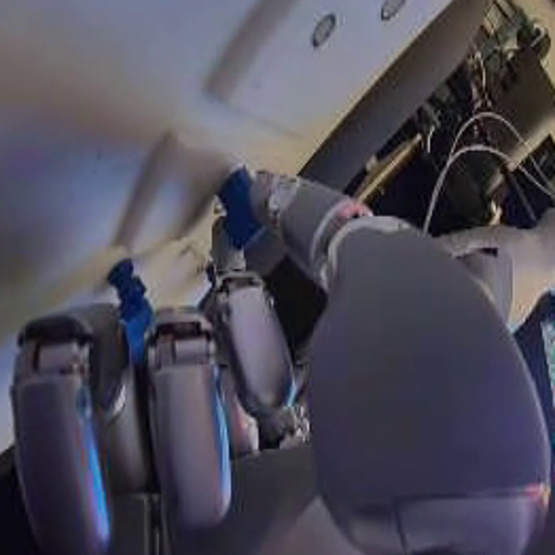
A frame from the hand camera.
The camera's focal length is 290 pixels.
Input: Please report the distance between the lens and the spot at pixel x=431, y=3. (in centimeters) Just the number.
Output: 14.1
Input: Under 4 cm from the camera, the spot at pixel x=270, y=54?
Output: No.
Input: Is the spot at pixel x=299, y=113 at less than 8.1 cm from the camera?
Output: No.
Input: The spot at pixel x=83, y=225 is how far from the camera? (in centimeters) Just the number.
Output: 9.3
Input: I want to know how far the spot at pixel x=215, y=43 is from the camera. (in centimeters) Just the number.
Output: 7.9
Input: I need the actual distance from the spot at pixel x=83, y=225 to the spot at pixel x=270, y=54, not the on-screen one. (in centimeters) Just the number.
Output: 8.3
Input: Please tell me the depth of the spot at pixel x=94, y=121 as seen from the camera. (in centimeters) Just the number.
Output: 6.8
